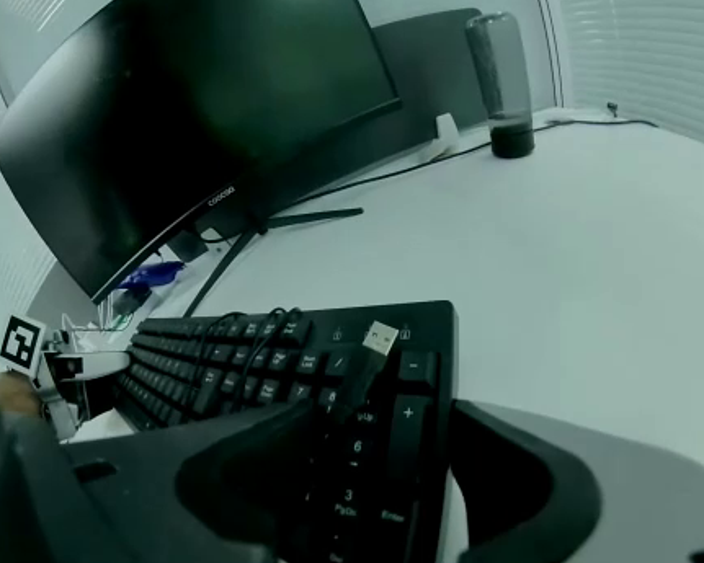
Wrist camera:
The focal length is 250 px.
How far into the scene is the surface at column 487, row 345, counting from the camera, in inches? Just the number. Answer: 5.8
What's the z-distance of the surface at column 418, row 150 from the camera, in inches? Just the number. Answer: 17.8
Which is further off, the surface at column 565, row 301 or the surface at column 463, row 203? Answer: surface at column 463, row 203
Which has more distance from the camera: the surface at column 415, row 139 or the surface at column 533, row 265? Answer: surface at column 415, row 139
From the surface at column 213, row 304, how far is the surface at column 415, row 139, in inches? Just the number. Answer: 18.9
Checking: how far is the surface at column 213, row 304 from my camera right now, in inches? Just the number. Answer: 13.8
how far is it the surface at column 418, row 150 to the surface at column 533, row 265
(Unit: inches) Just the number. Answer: 15.0
